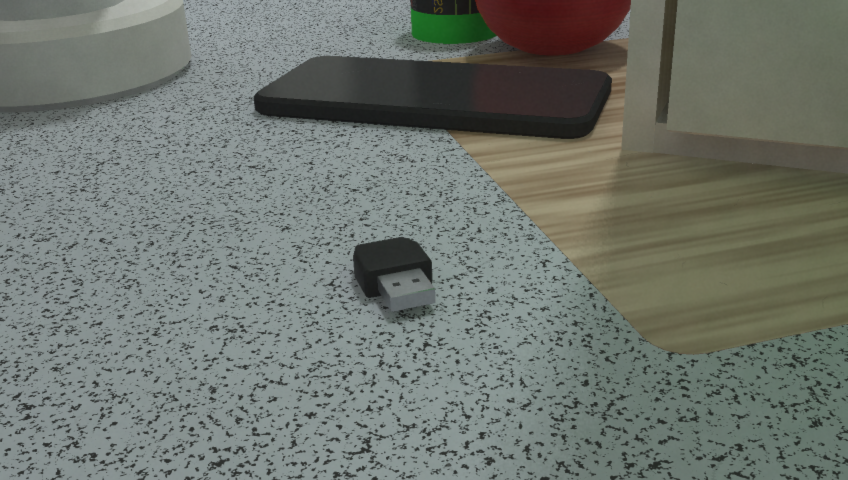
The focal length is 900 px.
Out of the phone at (441, 96) and the plug at (395, 272), which is closer in?
=> The plug
Estimate the distance that separates the phone at (441, 96) and the surface at (765, 134). No need to be exact.
=> 128 mm
Roughly how far is the surface at (37, 15) from the plug at (395, 272) in the actual scene? No need to be exact.
=> 254 mm
the surface at (801, 313) vs the surface at (37, 15), which is further away
=> The surface at (37, 15)
Compute the depth of the surface at (112, 406) in camera coordinates. No need to be exact.
=> 201 mm
Please report the distance between the lens and the surface at (570, 5). No need to be exact.
=> 405 mm
how far the surface at (463, 358) from the surface at (112, 406)
No need to be exact.
=> 80 mm
checking depth order, the surface at (463, 358) or the surface at (835, 167) nearer the camera?
=> The surface at (463, 358)
